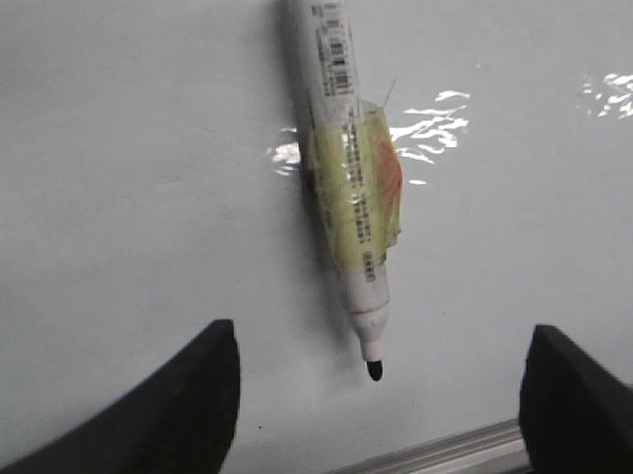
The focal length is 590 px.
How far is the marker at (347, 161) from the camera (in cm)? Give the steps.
Physical span ~ 2.7 cm
Opposite edges: (310, 172), (392, 149)
Apparent span = sqrt((392 - 310)**2 + (172 - 149)**2) = 85 px
Depth = focal length * physical span / apparent span = 590 * 2.7 / 85 = 18.7 cm
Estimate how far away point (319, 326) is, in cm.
20.4
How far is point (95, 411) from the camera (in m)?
0.189
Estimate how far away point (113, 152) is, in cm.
18.0
